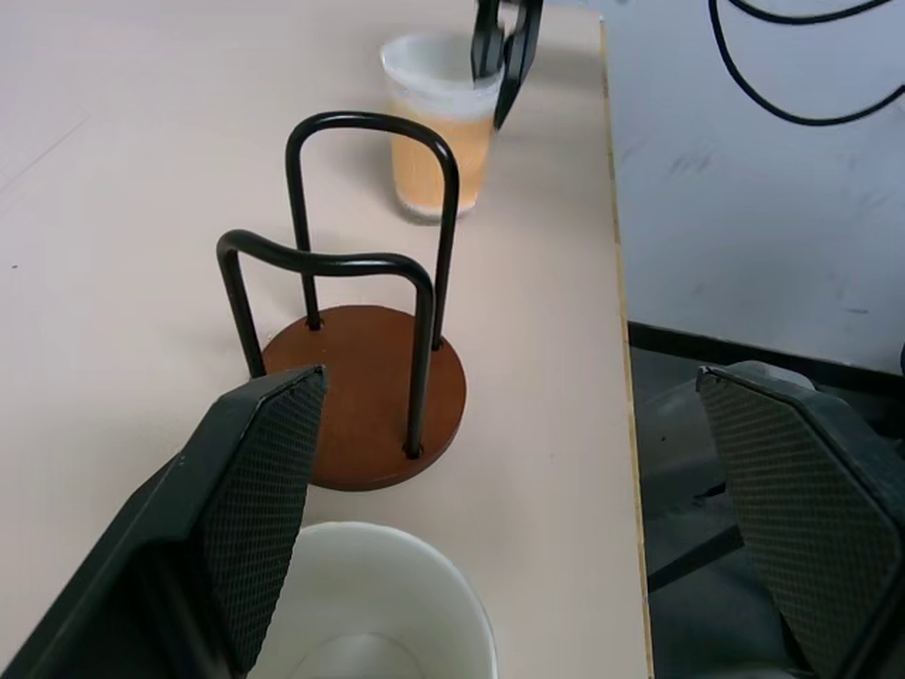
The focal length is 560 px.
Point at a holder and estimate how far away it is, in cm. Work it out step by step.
Pixel: (372, 449)
Edges: (334, 112), (347, 489)
Span in the image = sqrt((347 - 334)**2 + (489 - 112)**2) = 377 px
Physical span ~ 15.3 cm
Distance from the camera = focal length * physical span / span in the image = 560 * 15.3 / 377 = 22.7 cm
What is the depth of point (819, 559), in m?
0.070
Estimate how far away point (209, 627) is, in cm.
6.4
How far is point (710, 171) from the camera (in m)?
0.854
